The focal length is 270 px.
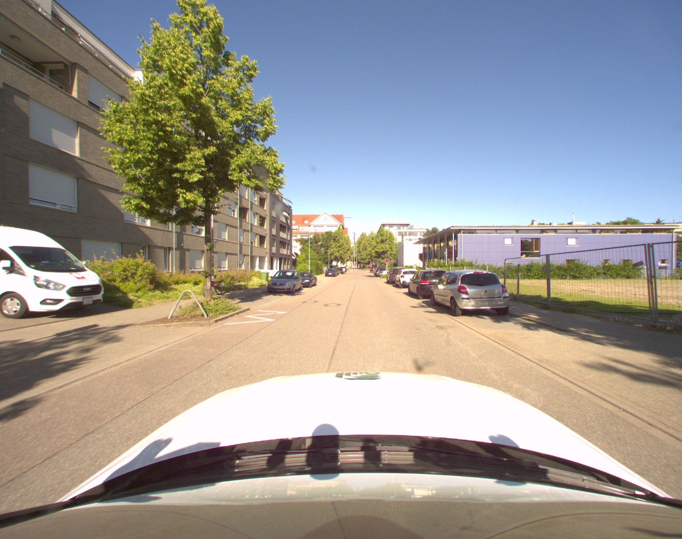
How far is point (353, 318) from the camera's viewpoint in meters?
8.57

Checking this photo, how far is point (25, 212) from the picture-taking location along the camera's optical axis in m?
12.4

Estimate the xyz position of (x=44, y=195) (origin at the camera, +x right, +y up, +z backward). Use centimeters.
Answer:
(-1365, 338, -1329)

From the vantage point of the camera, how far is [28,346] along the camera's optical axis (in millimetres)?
5677

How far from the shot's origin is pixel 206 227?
9.40 meters

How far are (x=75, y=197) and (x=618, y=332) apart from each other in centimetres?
2218

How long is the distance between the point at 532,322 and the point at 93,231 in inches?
811

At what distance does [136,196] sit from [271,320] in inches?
200

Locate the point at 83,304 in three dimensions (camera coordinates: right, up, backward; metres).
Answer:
(-7.95, -1.08, -8.90)

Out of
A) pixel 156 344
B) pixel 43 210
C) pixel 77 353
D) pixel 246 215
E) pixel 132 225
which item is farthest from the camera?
pixel 246 215

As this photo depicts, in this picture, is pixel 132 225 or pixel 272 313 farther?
pixel 132 225

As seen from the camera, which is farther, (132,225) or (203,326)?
(132,225)

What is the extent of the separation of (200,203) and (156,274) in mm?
8285

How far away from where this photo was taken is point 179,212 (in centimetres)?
921

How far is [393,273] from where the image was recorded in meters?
25.9

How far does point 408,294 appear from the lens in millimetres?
16823

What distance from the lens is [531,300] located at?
428 inches

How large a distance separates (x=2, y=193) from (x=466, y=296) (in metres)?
18.1

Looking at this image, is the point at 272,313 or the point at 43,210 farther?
the point at 43,210

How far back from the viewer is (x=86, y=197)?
49.4ft

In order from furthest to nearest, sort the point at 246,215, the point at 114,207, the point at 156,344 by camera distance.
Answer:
the point at 246,215 → the point at 114,207 → the point at 156,344

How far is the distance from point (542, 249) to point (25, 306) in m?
46.8

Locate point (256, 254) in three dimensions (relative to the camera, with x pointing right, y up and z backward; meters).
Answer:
(-11.58, 2.12, -38.63)
